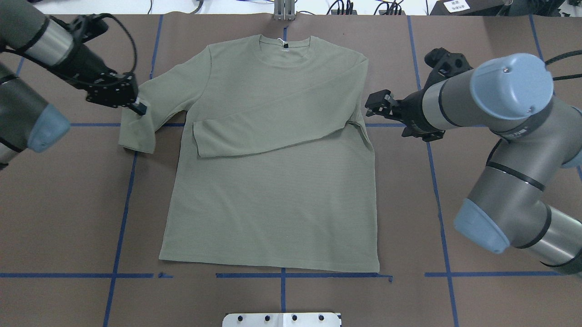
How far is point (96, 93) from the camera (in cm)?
61.1
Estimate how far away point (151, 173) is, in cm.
84.3
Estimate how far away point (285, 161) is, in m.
0.855
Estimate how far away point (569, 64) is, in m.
0.978
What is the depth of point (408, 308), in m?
0.736
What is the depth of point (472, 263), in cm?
76.9
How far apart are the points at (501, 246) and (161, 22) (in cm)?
108.1
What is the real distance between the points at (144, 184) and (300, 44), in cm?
61.4
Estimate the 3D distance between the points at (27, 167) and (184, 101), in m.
0.443
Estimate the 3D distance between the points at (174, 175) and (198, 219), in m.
0.142
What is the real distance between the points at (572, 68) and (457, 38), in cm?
35.1
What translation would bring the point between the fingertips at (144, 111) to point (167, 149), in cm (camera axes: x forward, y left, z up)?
17.1, 1.7, -7.6
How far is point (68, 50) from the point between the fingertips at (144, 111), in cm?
19.2
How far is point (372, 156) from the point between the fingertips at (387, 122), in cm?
19.7
